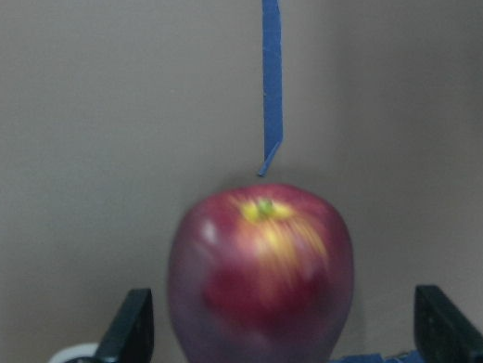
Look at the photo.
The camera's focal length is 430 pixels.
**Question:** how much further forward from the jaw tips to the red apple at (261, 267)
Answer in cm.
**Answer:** Approximately 2 centimeters

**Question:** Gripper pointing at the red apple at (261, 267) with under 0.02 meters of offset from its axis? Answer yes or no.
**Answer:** Yes

